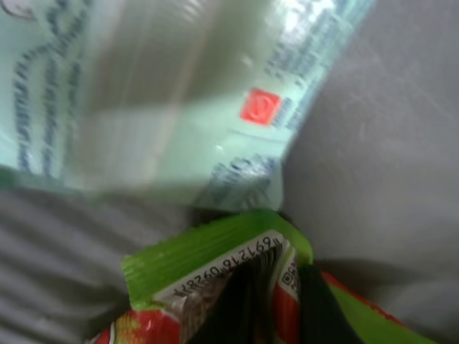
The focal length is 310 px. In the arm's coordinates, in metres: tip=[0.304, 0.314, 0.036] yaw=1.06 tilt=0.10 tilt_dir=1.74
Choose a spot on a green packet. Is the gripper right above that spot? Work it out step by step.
Green packet: at (178, 266)
Where the gripper would land: (266, 248)
Offset right in the picture: about -0.026 m
Offset up in the picture: about 0.012 m (measured in the arm's xy plane; from this camera angle, the point appears below the landing spot)
Picture right, in the arm's axes = (cos(yaw), sin(yaw)) = (cos(1.06), sin(1.06)) = (0.489, 0.872)
Picture up, in the arm's axes = (-sin(yaw), cos(yaw)) = (-0.872, 0.489)
Move = offset right * picture right + offset up * picture up = -0.026 * (0.489, 0.872) + 0.012 * (-0.872, 0.489) = (-0.023, -0.017) m
New position = tip + move = (0.304, 0.314) + (-0.023, -0.017) = (0.281, 0.297) m
Length of the move = sqrt((-0.023)^2 + (-0.017)^2) = 0.029 m
Lined up (within 0.02 m)? 0.029 >= 0.02, so no
